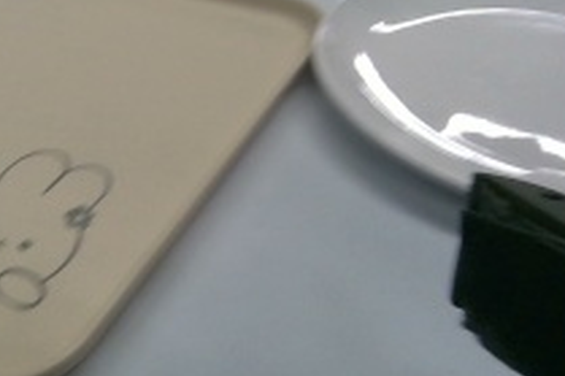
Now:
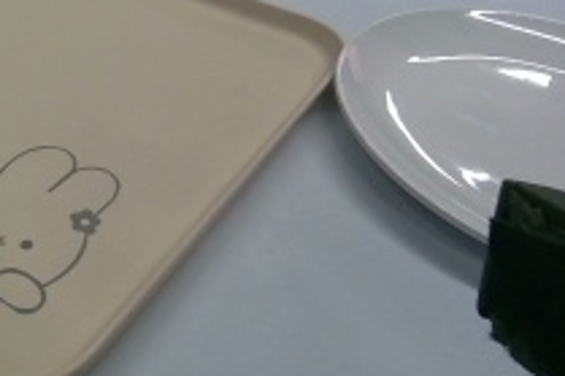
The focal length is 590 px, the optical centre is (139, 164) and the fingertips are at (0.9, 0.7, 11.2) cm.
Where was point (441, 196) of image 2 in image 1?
[424, 156]
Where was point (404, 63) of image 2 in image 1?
[383, 28]
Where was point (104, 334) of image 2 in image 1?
[99, 319]
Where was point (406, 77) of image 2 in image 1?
[387, 41]
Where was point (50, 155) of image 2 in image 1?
[43, 159]
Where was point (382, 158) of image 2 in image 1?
[364, 126]
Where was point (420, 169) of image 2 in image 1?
[402, 132]
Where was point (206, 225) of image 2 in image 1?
[193, 208]
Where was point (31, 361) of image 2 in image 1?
[32, 351]
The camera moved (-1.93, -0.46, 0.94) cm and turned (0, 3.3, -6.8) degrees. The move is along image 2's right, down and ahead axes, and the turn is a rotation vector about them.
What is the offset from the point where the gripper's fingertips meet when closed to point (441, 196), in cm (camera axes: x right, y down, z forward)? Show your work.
In image 1: (424, 156)
Lens distortion: small
Without the rotation = (424, 156) rotated by (0, -3.3, 6.8) degrees = (382, 187)
Disparity in x = 382 - 441 = -59 px
Pixels from centre = 382 - 139 = 243 px
Depth = (focal length · move right - pixels from centre · move ahead) / disparity = (590 · (-1.93) - 243 · 0.94) / (-59) = (-1138.7 - 228.42) / (-59) = -1367.12 / (-59) = 23.2 cm
Right of the camera = (x - centre x) · depth / focal length = (441 - 139) · 23.2 / 590 = 11.9 cm
Down from the camera = (y - centre y) · depth / focal length = (196 - 164) · 23.2 / 590 = 1.3 cm
From the fingertips = (right, down, depth) - fingertips = (11.9, 1.3, 23.2) - (0.9, 0.7, 11.2) = (11.0, 0.6, 12.0) cm
Between the fingers? no
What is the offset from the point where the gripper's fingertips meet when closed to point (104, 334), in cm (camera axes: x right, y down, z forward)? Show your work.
In image 1: (99, 319)
Lens distortion: small
Without the rotation = (99, 319) rotated by (0, -3.3, 6.8) degrees = (47, 312)
Disparity in x = 47 - 104 = -57 px
Pixels from centre = 47 - 139 = -92 px
Depth = (focal length · move right - pixels from centre · move ahead) / disparity = (590 · (-1.93) - (-92) · 0.94) / (-57) = (-1138.7 - (-86.48)) / (-57) = -1052.22 / (-57) = 18.5 cm
Right of the camera = (x - centre x) · depth / focal length = (104 - 139) · 18.5 / 590 = -1.1 cm
Down from the camera = (y - centre y) · depth / focal length = (334 - 164) · 18.5 / 590 = 5.3 cm
From the fingertips = (right, down, depth) - fingertips = (-1.1, 5.3, 18.5) - (0.9, 0.7, 11.2) = (-2.0, 4.6, 7.3) cm
Between the fingers? no
